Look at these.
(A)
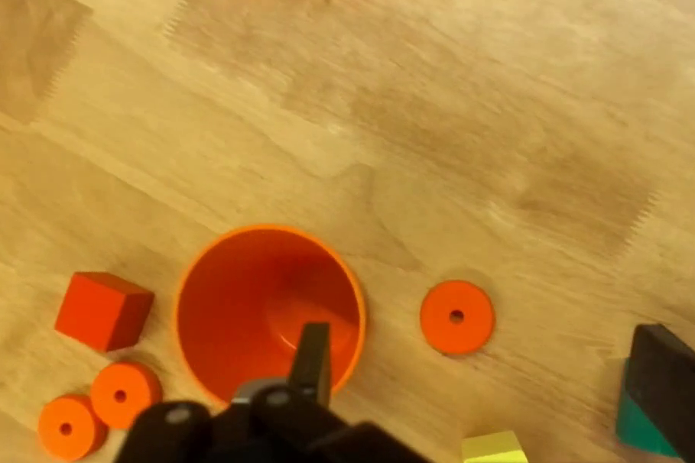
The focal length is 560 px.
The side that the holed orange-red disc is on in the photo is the right.
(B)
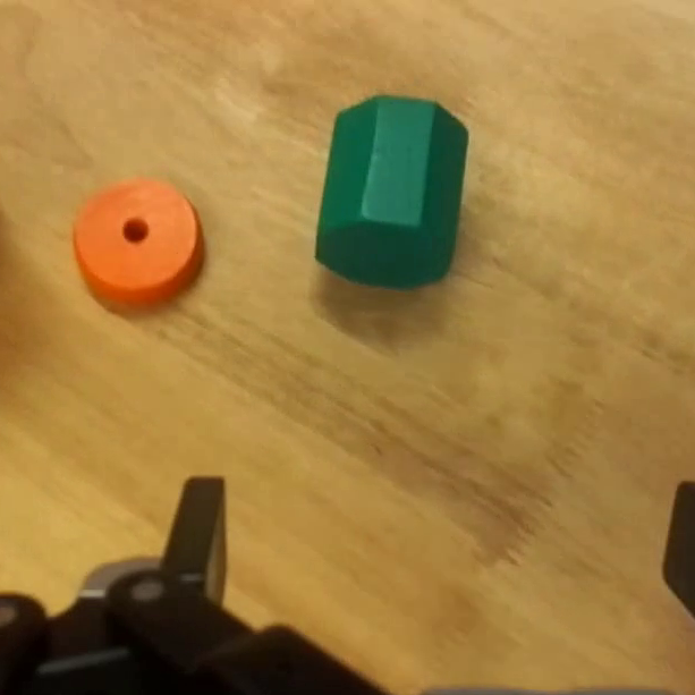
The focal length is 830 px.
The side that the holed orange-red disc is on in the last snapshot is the left.
